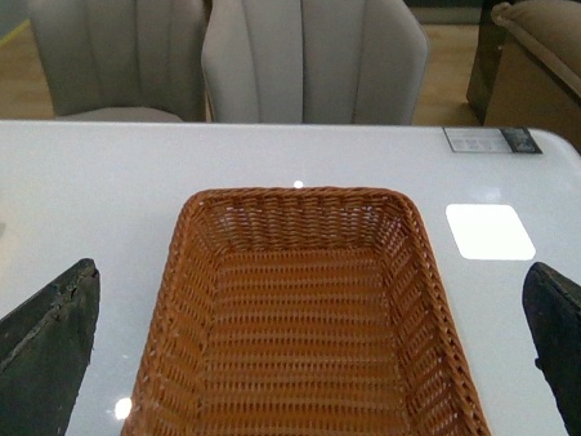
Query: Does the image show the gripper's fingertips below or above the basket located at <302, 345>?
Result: above
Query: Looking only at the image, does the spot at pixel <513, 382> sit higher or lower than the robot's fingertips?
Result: lower
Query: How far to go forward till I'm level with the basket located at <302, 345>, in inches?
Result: 9.5 in
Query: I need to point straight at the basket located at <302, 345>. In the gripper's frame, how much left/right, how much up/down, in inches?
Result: 0.8 in to the right; 12.1 in down
